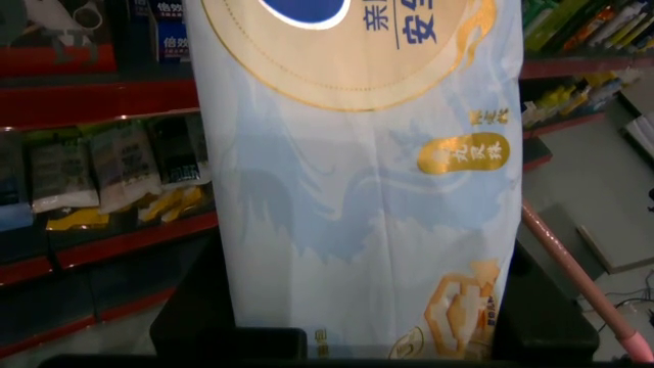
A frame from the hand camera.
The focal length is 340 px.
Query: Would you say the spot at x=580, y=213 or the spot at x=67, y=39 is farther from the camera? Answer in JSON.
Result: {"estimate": "spot at x=580, y=213"}
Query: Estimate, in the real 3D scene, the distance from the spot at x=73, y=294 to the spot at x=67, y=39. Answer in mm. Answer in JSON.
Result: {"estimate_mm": 857}
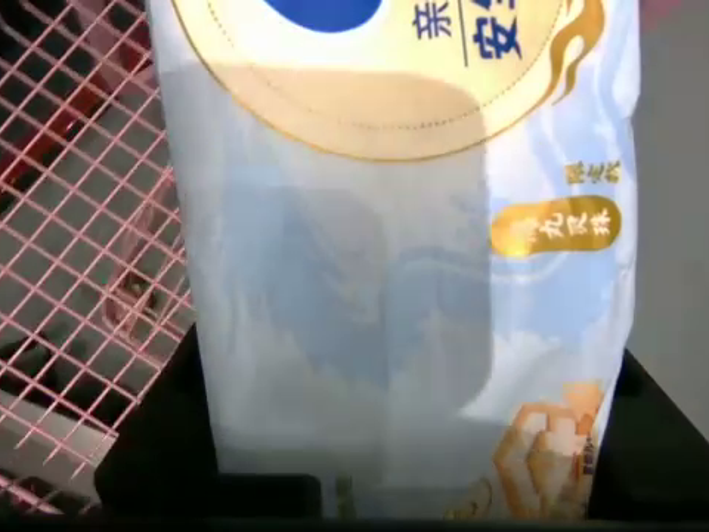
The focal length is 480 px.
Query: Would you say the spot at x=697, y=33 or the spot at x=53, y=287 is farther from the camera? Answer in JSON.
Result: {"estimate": "spot at x=697, y=33"}
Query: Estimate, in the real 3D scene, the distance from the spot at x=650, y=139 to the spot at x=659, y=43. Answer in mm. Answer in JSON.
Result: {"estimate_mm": 210}
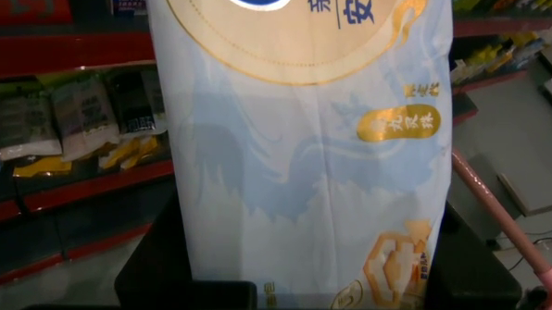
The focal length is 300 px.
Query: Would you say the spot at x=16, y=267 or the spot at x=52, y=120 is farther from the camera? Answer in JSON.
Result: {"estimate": "spot at x=16, y=267"}
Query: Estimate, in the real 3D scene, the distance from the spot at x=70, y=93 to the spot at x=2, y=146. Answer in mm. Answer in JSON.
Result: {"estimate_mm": 153}
